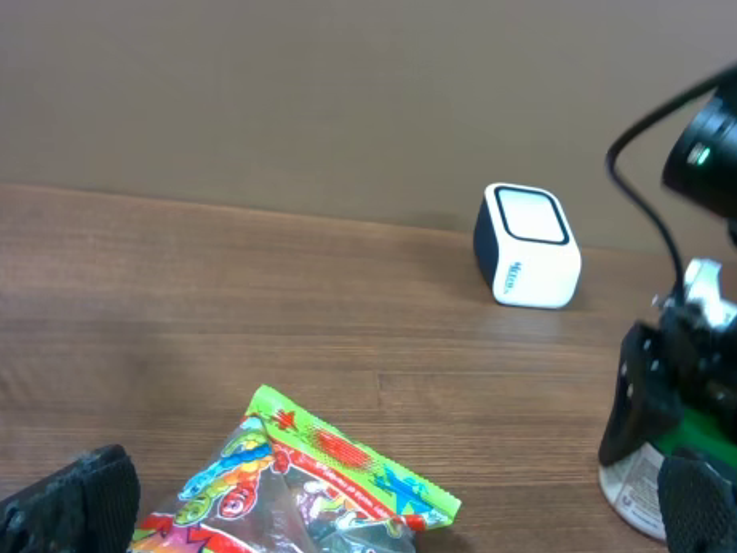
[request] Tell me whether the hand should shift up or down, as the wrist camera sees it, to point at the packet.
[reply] Down
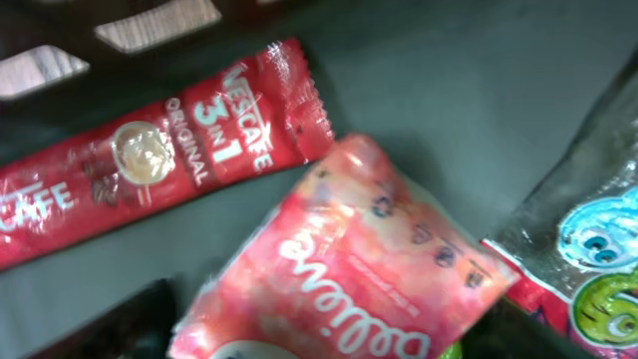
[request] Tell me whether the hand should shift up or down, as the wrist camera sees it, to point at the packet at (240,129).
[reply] Up
